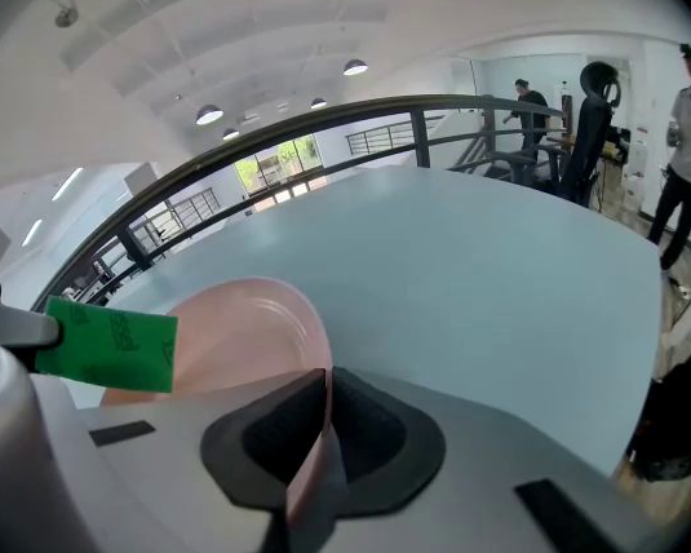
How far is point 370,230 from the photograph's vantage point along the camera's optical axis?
307 millimetres

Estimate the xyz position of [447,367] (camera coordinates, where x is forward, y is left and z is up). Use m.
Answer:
(0.125, -0.073, -0.064)

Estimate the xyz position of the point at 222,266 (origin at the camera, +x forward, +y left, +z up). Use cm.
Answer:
(34.4, 24.3, 1.9)

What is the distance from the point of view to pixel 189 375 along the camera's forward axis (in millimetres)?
147

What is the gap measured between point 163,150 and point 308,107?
176.24 inches

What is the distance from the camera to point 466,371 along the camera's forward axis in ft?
0.388

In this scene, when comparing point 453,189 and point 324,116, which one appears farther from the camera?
point 324,116

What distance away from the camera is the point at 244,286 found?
0.596 feet

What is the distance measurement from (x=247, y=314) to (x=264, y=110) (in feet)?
22.892

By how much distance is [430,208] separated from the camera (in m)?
0.321

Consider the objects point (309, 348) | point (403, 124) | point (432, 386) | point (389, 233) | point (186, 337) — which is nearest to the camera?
point (432, 386)

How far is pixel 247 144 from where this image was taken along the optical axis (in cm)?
56.5

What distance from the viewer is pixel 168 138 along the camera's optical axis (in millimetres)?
3146

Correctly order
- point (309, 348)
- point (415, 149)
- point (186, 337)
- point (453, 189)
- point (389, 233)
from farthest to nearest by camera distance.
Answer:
point (415, 149), point (453, 189), point (389, 233), point (186, 337), point (309, 348)

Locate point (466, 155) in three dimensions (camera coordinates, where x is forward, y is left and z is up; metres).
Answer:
(2.592, -1.986, 1.917)

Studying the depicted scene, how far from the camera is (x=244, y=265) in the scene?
320mm

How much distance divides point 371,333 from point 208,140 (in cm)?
715.6

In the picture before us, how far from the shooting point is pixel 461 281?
0.598 ft

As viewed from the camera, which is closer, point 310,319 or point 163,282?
point 310,319

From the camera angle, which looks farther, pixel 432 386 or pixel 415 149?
pixel 415 149

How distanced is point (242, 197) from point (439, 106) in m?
6.822

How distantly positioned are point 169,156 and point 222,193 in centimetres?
225.8

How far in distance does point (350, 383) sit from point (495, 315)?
0.451 ft
